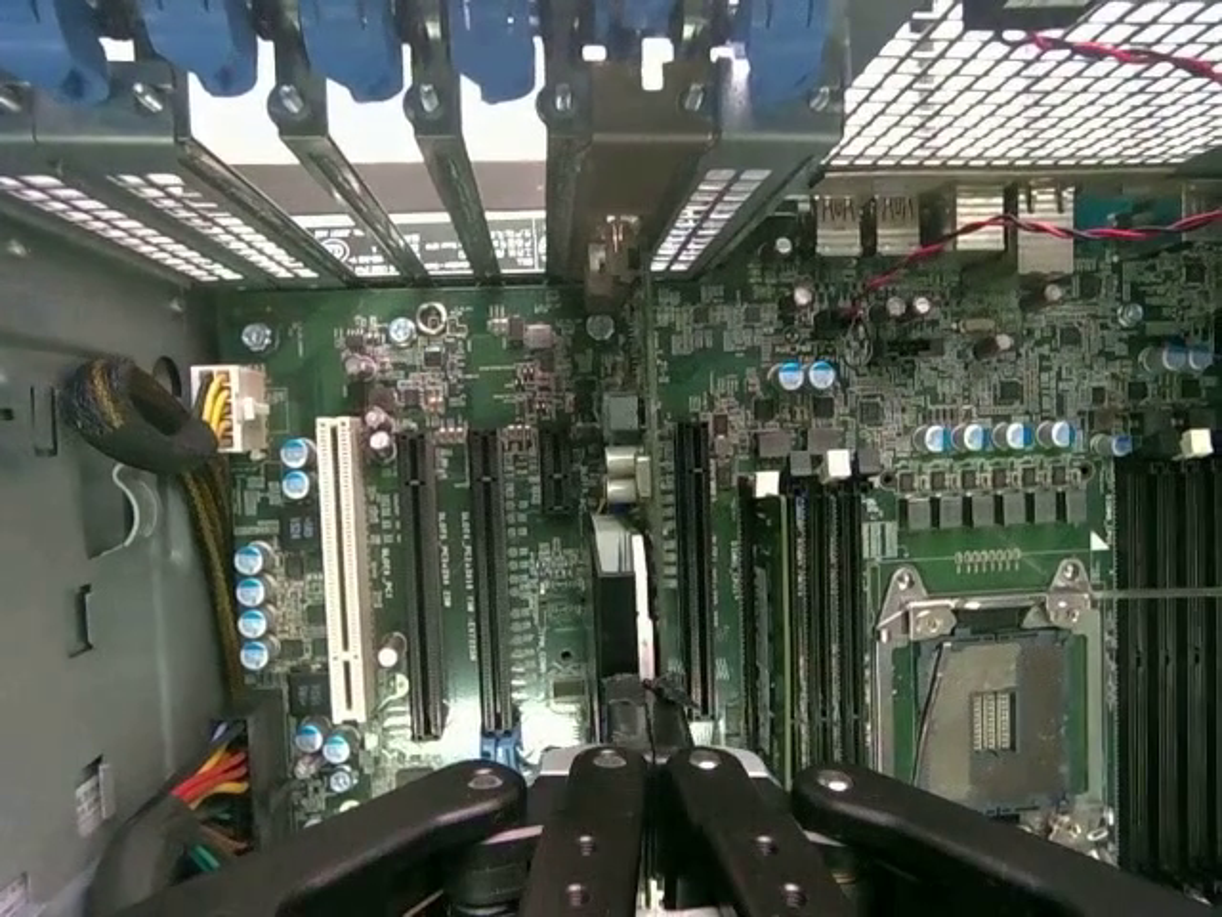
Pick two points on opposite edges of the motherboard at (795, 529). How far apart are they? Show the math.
True size ≈ 27.5 cm
Edge pixels: (236, 506), (1116, 543)
Size in the image = √((1116 − 236)² + (543 − 506)²) = 881 px
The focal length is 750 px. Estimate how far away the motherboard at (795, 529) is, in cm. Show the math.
Depth = focal length × true size / size in the image = 750 × 27.5 / 881 = 23.4 cm
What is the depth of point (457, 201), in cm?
15.0
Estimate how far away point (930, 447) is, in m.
0.23
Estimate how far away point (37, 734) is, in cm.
14.6
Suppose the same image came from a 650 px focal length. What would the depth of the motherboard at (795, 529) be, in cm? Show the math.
Depth = focal length × true size / size in the image = 650 × 27.5 / 881 = 20.3 cm
